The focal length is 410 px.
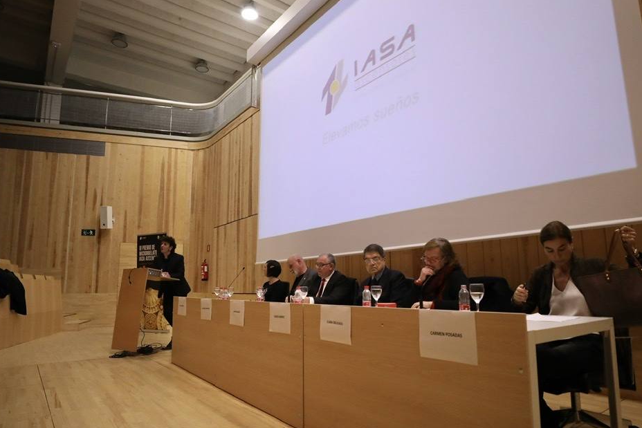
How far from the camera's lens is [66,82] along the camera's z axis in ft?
28.6

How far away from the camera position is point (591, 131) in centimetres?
205

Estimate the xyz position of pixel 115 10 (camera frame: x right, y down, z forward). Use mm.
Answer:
(-3305, -3273, 6778)

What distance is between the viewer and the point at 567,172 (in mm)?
2119

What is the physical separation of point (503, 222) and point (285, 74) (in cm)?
340

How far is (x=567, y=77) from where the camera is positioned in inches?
85.0

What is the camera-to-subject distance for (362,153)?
3436mm

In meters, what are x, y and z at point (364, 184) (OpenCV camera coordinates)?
(0.37, -0.25, 3.40)

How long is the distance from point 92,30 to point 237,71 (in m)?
2.62

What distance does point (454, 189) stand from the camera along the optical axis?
8.77 ft

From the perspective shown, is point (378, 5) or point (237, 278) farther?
point (237, 278)

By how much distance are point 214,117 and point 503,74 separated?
227 inches

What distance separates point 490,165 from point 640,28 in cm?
94

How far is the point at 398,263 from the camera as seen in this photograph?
3.30 metres

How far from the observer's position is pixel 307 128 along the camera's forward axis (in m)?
4.26

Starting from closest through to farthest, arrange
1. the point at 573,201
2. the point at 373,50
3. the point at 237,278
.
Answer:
1. the point at 573,201
2. the point at 373,50
3. the point at 237,278

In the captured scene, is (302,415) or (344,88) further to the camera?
(344,88)

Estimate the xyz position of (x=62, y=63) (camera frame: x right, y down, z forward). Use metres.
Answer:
(-4.69, -2.74, 7.65)

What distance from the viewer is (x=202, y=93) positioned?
9.37 metres

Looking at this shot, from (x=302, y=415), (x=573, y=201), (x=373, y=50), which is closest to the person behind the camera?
(x=302, y=415)

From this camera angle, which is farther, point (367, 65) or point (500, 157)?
point (367, 65)

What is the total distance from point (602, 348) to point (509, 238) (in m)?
1.11

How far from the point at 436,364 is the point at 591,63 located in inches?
72.4
